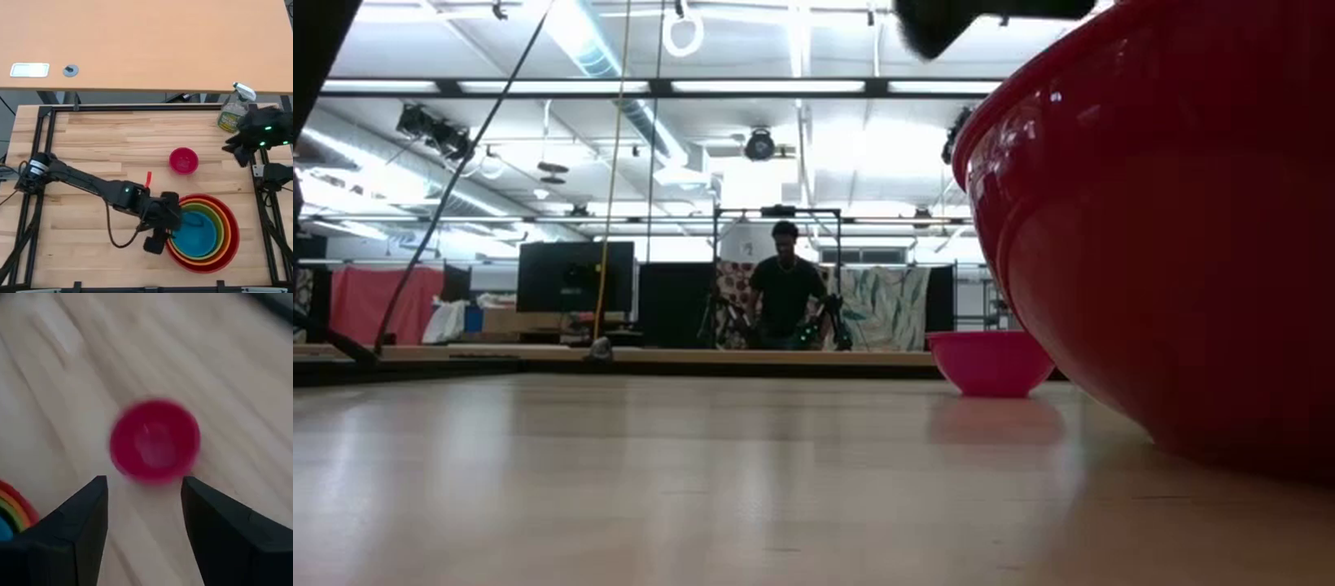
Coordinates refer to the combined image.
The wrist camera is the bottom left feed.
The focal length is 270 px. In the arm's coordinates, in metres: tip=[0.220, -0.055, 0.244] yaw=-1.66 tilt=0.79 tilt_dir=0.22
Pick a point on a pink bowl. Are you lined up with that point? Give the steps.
Pink bowl: pixel (154, 443)
Spot straight below the gripper: (187, 528)
Gap right in the picture ≈ -0.032 m
Gap up in the picture ≈ 0.114 m
Picture right, in the arm's axes = (cos(yaw), sin(yaw)) = (cos(-1.66), sin(-1.66)) = (-0.089, -0.996)
Picture up, in the arm's axes = (-sin(yaw), cos(yaw)) = (0.996, -0.089)
Move = gap right × picture right + gap up × picture up = -0.032 × (-0.089, -0.996) + 0.114 × (0.996, -0.089) = (0.116, 0.022) m
Target = tip + move = (0.220, -0.055) + (0.116, 0.022) = (0.336, -0.033) m
Distance to move = √(0.116² + 0.022²) = 0.118 m
Lined up (within 0.02 m)? 0.118 ≥ 0.02, so no
